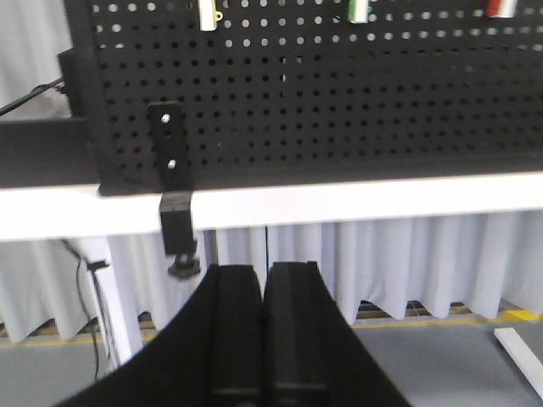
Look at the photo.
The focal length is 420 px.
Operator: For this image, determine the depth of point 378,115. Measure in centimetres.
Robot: 41.1 centimetres
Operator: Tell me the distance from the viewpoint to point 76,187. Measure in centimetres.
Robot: 45.5 centimetres
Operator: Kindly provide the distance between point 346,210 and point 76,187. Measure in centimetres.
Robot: 28.8 centimetres
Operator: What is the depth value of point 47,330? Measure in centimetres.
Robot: 142.3 centimetres
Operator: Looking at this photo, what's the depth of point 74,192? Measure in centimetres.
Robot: 44.5 centimetres
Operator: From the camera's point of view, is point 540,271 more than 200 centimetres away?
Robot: No
